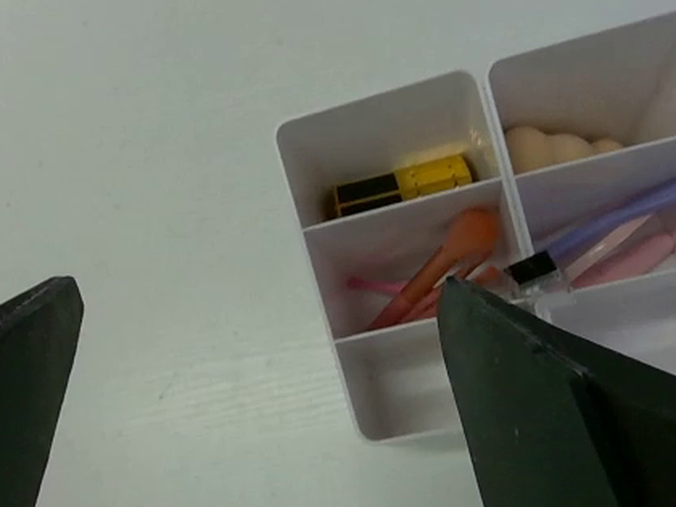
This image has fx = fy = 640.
Relative to the jaws, the side-to-side position of the white tray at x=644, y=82 is 19 cm to the right.
Depth-wise, along the approach, the white tray lies in front of the fingers by 16 cm.
